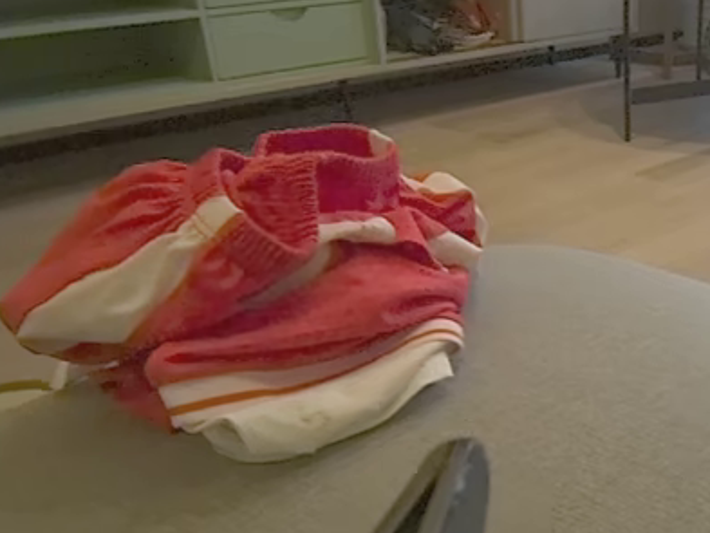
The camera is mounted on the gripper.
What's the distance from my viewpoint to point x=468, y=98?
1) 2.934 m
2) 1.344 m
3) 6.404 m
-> 1) 2.934 m
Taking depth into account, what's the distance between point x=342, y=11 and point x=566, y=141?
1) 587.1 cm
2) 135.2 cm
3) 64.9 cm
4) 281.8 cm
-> 3) 64.9 cm
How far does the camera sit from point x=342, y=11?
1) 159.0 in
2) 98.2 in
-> 2) 98.2 in
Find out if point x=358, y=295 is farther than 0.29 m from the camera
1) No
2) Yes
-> 2) Yes
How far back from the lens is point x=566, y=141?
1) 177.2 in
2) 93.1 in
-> 2) 93.1 in
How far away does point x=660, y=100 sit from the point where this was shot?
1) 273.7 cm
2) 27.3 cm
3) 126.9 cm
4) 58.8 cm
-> 1) 273.7 cm
